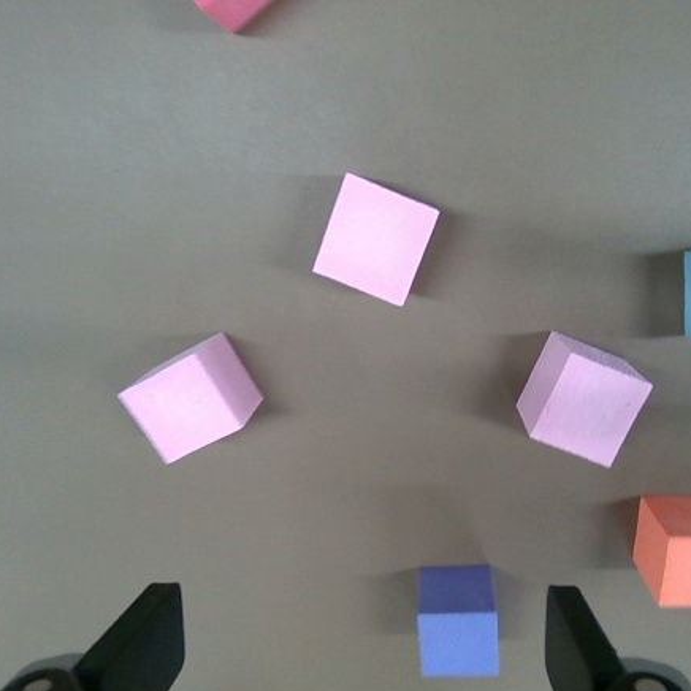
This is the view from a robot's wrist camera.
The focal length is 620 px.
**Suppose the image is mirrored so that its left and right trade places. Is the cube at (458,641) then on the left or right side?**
left

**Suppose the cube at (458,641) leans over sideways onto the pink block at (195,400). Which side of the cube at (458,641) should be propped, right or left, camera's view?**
left

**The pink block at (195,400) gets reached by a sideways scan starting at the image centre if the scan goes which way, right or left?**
left

